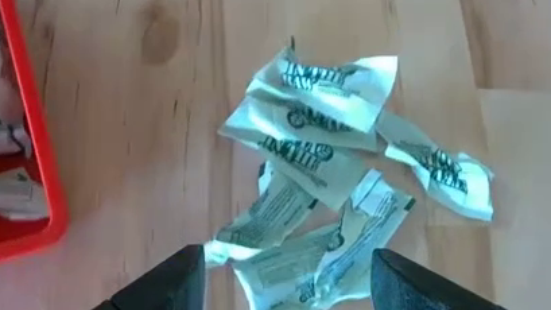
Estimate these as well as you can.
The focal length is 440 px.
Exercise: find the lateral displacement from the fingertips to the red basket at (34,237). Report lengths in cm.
left by 6.9 centimetres

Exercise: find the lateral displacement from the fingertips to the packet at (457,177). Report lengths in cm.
right by 7.8 centimetres

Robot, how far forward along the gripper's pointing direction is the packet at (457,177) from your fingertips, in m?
0.086 metres

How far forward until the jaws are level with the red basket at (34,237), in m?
0.008 metres

